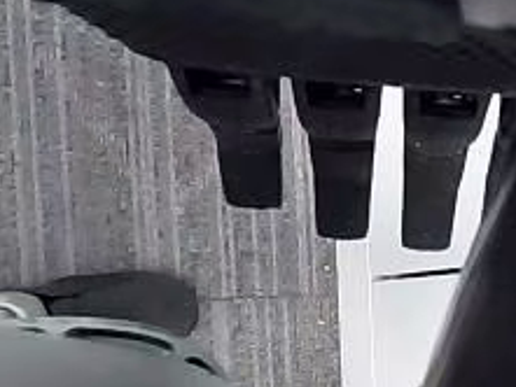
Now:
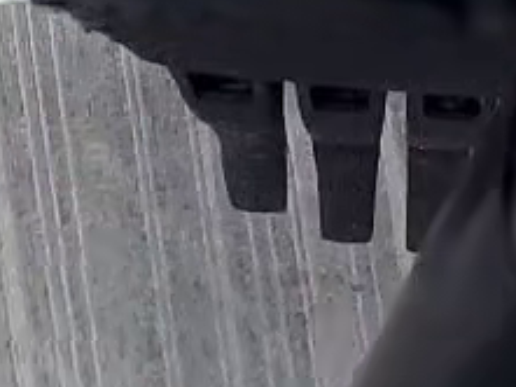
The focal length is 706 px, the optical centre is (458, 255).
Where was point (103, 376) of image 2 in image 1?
out of view
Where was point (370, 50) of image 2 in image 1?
on the gripper
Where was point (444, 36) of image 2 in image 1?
on the gripper
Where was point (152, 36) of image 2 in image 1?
on the gripper
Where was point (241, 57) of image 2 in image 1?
on the gripper
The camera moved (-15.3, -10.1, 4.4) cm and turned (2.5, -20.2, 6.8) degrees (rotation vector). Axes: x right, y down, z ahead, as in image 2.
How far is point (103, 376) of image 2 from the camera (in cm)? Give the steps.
Same point in image 1: out of view, so can't triangulate
Depth by eye ~ 69.9 cm
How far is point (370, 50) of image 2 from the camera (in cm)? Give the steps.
Same point in image 1: it moves with the camera, so can't triangulate
Depth by eye ~ 6.9 cm
